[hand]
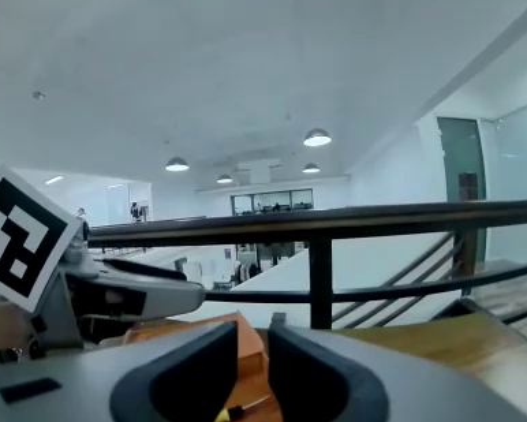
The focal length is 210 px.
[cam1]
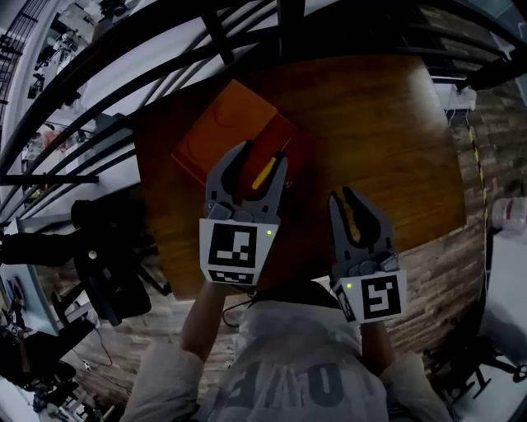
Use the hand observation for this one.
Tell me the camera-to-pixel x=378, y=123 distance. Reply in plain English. 319 centimeters from the camera.
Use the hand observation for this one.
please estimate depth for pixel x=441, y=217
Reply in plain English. I'd say 42 centimeters.
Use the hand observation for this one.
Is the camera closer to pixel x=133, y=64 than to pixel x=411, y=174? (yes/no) yes
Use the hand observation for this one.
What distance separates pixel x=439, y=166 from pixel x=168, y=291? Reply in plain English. roughly 363 centimeters
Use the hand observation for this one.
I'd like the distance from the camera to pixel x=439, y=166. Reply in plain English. Roughly 250 centimeters.
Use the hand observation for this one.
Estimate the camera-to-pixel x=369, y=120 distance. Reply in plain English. About 350 centimeters from the camera.
